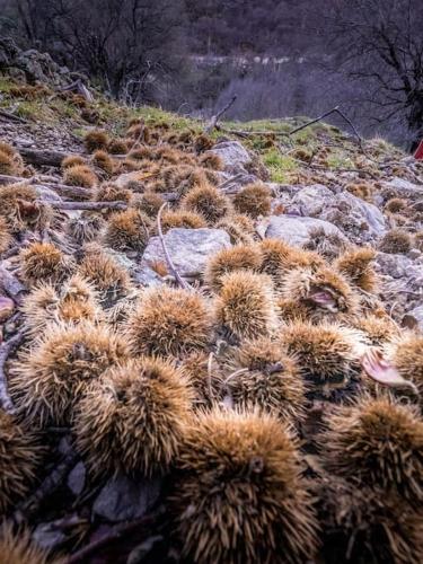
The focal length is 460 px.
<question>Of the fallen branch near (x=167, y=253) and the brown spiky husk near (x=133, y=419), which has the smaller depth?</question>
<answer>The brown spiky husk</answer>
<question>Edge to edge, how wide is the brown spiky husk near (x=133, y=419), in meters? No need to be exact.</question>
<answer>Around 0.07 meters</answer>
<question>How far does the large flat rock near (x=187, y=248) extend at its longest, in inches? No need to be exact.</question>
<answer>Around 3 inches</answer>
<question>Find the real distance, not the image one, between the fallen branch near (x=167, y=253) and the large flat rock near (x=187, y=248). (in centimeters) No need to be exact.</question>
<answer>Around 4 centimeters</answer>
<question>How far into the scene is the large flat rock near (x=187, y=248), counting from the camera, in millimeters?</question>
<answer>Around 459 millimeters</answer>
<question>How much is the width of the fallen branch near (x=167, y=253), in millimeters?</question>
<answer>Around 4 millimeters</answer>
